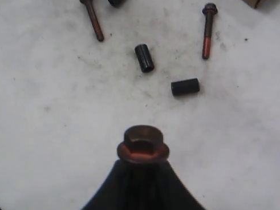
What's the straight distance from pixel [4, 172] over to the bolt @ [143, 144], in centimeters? Leave out the unit.
31.7

What's the as-the-crow-flies distance from pixel [185, 146] to pixel [279, 10], in centimeters? Leave out the unit.
22.5

Does the camera see the bolt @ [143, 144] at a greater distance than pixel [261, 14]?
nope

What distance separates pixel [31, 105] from the camera, in centimeters? Leave out the unit.
38.3

Let me know the depth of pixel [4, 172]. Give it in centimeters. Leave out the unit.
36.3

Check whether the distance from the camera to pixel [279, 10] is below 20cm.
nope

Checking: how far is pixel [208, 82] from my camera right now, in centimeters? Leave out the unit.
36.4

